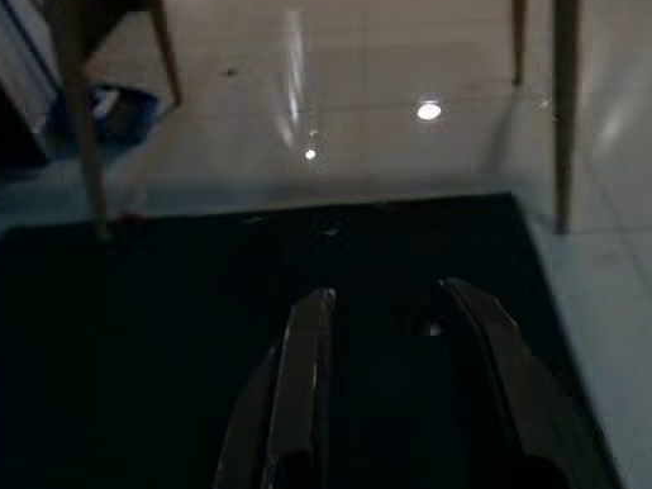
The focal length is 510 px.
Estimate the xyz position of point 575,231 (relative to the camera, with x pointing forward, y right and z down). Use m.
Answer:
(1.109, 0.543, -0.029)

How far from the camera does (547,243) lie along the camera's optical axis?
1093mm

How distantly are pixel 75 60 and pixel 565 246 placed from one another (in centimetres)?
105.8

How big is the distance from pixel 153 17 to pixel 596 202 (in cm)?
123.5

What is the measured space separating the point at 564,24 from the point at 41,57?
4.610 feet

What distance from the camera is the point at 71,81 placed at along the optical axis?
3.379ft

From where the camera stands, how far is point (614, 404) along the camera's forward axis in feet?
2.768

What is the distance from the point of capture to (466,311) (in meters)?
0.093

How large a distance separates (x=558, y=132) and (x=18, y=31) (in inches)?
55.84

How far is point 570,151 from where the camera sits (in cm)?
99.2

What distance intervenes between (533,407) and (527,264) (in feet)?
3.468

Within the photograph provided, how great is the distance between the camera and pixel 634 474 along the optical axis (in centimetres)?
77.2

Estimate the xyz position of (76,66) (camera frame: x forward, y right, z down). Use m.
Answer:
(1.023, -0.485, -0.347)

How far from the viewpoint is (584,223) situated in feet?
3.678

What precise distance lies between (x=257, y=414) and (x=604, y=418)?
3.025 feet

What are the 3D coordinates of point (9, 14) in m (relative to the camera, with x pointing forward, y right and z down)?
(1.412, -0.847, -0.616)

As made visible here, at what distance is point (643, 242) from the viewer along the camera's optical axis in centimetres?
106.3

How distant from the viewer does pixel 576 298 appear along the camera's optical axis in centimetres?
99.0
